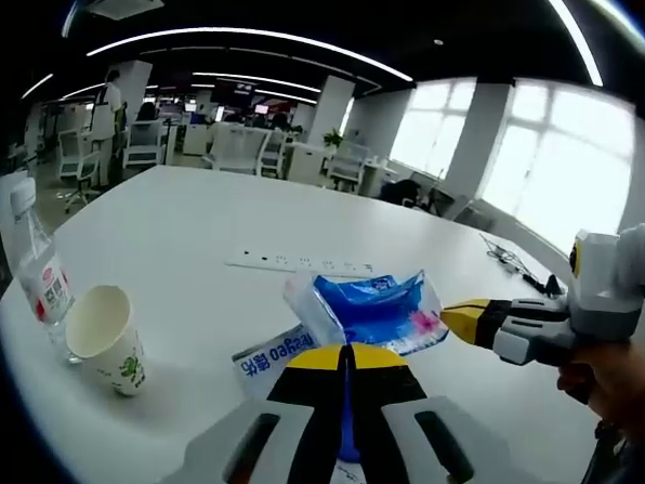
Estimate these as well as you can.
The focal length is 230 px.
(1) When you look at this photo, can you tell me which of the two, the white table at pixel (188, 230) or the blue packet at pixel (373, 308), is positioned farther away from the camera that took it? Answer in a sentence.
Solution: Of the white table at pixel (188, 230) and the blue packet at pixel (373, 308), the more distant from the viewpoint is the white table.
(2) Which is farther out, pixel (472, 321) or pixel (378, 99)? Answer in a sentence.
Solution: Out of pixel (472, 321) and pixel (378, 99), the one further from the camera is pixel (378, 99).
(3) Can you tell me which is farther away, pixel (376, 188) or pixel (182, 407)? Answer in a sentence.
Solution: As for pixel (376, 188) and pixel (182, 407), the farther away is pixel (376, 188).
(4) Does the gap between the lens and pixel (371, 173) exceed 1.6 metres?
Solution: yes
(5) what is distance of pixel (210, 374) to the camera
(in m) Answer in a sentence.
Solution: From the viewpoint of this photo, pixel (210, 374) is 0.173 metres away.
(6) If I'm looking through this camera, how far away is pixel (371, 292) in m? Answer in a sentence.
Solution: The distance between the lens and pixel (371, 292) is 0.175 metres.
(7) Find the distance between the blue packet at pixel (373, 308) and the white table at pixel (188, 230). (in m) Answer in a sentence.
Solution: The actual distance between the blue packet at pixel (373, 308) and the white table at pixel (188, 230) is close to 0.377 metres.
